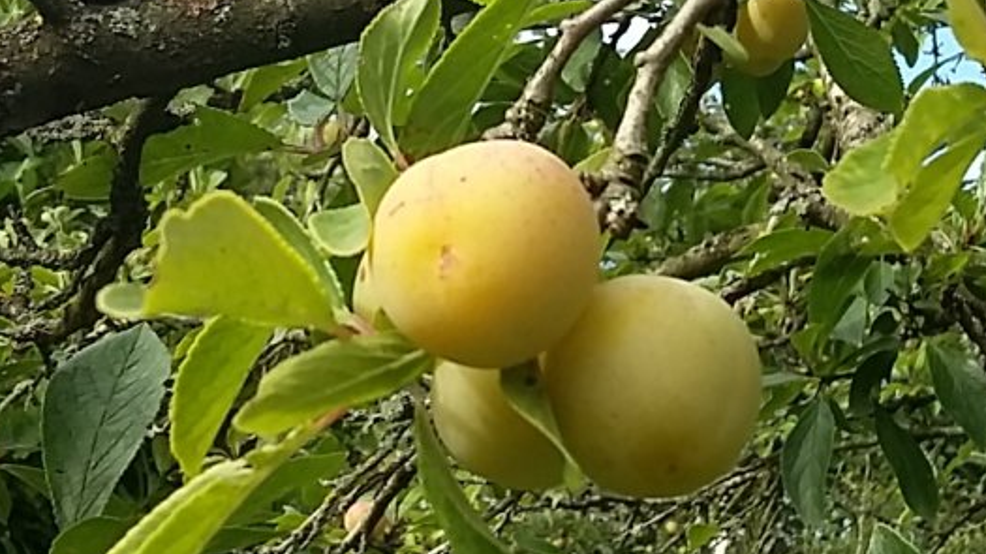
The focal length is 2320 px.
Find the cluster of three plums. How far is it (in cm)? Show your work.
Pixel: (554, 331)
Opposite edges: (385, 196), (727, 470)
Apparent size = √((727 − 385)² + (470 − 196)²) = 438 px
True size ≈ 5.9 cm
Depth = focal length × true size ÷ apparent size = 2320 × 5.9 ÷ 438 = 31.3 cm
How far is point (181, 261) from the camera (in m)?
0.30
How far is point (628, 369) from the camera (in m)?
0.31
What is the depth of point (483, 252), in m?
0.29
